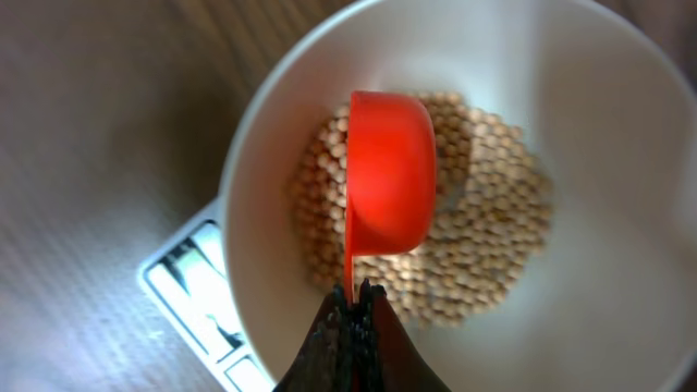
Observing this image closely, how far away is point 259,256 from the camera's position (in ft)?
0.44

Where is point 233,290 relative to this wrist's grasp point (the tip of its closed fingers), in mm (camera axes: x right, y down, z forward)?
(-37, -3, 21)

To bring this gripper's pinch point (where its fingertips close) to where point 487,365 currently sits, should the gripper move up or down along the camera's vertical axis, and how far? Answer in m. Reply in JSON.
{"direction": "down", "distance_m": 0.042}

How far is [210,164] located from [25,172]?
0.11 meters

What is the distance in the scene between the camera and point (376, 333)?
0.221 ft

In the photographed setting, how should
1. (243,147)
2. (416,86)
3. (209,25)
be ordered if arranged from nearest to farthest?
(243,147) → (416,86) → (209,25)

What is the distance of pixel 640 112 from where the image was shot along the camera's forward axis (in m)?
0.12

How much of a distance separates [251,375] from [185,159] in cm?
13.3

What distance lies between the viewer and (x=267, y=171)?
13.9 cm

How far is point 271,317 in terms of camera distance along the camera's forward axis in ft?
0.42

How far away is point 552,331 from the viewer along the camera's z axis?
0.506ft

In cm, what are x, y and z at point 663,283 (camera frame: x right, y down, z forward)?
(11.6, 3.3, 12.7)

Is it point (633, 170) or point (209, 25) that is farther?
point (209, 25)

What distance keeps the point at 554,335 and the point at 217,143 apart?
202 millimetres

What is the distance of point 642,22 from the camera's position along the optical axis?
0.22 metres

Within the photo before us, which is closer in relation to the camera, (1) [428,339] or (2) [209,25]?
(1) [428,339]

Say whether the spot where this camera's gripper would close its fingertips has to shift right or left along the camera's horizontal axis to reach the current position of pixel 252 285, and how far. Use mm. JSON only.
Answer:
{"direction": "left", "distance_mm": 33}

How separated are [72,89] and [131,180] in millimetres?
65

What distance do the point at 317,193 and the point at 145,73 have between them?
0.14m

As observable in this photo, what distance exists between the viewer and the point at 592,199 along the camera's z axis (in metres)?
0.15

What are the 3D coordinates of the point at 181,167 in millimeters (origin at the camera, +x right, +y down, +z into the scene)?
(-100, -16, 214)

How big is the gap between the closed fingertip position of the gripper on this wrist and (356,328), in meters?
0.02

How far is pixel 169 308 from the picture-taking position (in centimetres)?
20.3

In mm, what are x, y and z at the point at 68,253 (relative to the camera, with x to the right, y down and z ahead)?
(-170, 36, 215)

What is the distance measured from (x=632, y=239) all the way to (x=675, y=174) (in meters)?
0.03

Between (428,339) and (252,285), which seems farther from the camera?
(428,339)

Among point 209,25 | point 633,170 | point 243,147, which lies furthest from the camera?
point 209,25
